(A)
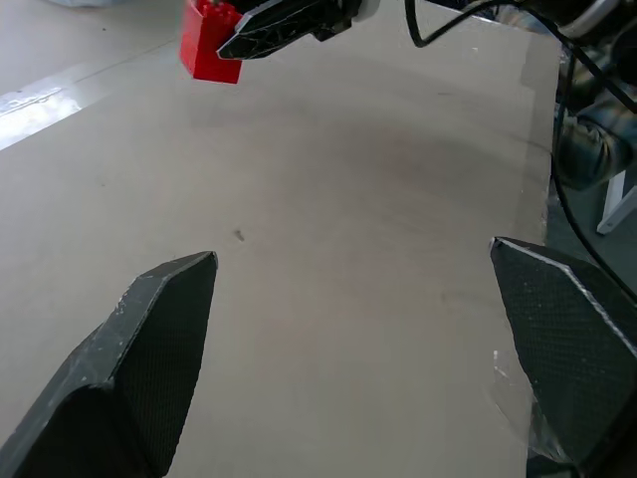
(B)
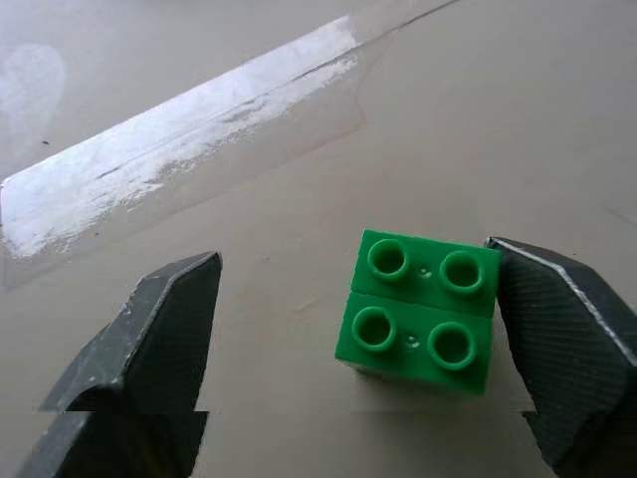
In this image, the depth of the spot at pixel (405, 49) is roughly 14.9cm.
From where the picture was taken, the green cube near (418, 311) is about 8.8cm away.
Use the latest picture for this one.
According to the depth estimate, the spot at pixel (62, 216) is 14.7cm from the camera.
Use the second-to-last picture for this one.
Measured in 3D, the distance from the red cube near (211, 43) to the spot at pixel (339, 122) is 11.2cm.
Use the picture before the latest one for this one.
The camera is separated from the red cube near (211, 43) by 24.9cm.
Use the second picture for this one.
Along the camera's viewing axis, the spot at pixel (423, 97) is 14.1cm out.
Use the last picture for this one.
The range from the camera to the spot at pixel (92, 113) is 16.2cm.
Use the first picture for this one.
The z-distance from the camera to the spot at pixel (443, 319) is 19.8cm.
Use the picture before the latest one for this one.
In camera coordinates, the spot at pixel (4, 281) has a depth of 17.2cm.
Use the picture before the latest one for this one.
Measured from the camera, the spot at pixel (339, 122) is 31.4cm away.
